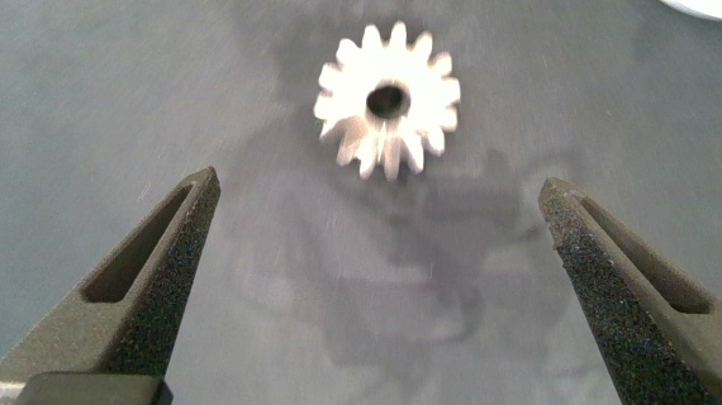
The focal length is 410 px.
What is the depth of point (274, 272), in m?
0.197
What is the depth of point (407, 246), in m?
0.194
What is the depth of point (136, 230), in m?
0.094
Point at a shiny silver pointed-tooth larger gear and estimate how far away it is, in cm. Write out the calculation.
Pixel: (389, 96)
Edges: (381, 165), (393, 26)
Apparent size = √((393 - 381)² + (165 - 26)²) = 140 px
Actual size ≈ 4.7 cm
Distance = focal length × actual size / apparent size = 410 × 4.7 / 140 = 13.8 cm
